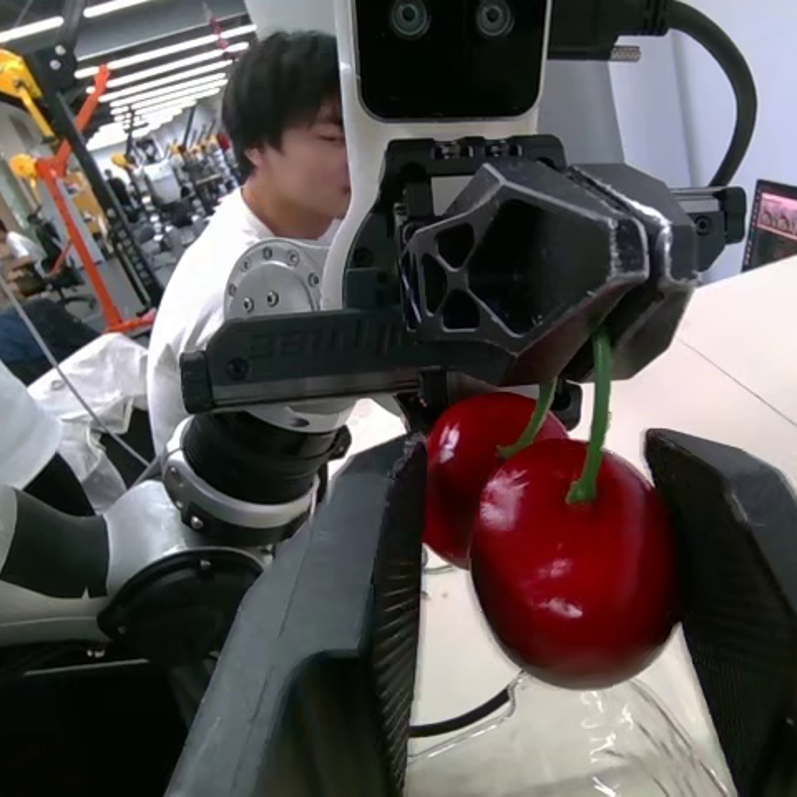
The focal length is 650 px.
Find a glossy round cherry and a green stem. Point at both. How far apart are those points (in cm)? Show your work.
Glossy round cherry: pixel (573, 580), depth ≈ 7.7 cm
Green stem: pixel (585, 488), depth ≈ 8.0 cm
Gap across the image ≈ 1.1 cm
Depth gap = 8.0 - 7.7 = 0.3 cm
Distance = √(gap across the image² + depth gap²) = √(1.1² + 0.3²) = 1.1 cm
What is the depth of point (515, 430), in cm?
10.4
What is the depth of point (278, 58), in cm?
80.3
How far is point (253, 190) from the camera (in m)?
0.877
